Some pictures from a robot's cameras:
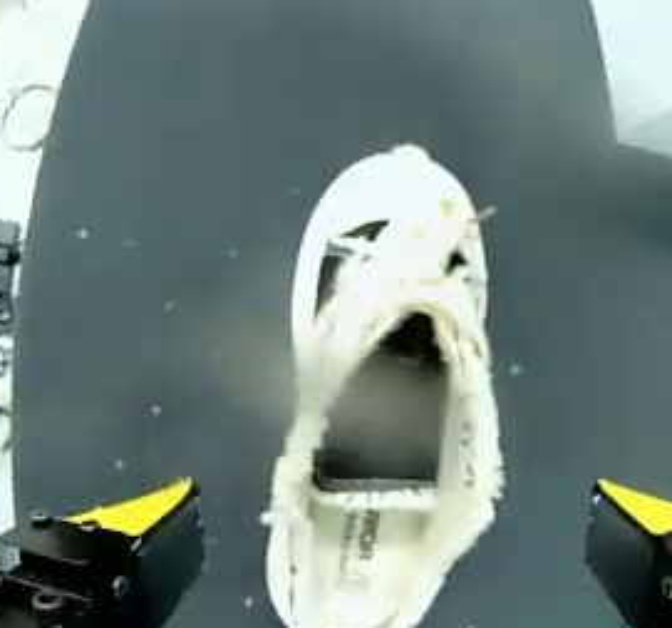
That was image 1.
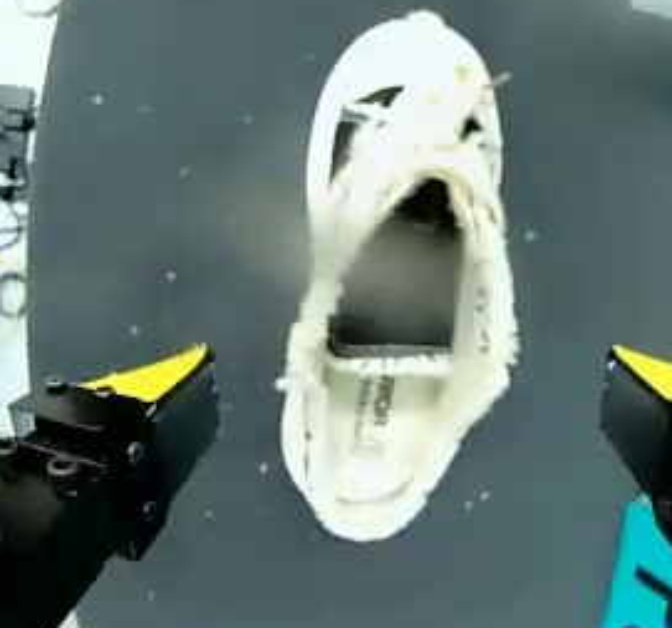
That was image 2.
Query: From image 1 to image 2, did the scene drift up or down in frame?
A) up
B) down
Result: A
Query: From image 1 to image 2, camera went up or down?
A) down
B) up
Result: A
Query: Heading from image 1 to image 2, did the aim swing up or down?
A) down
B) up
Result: A
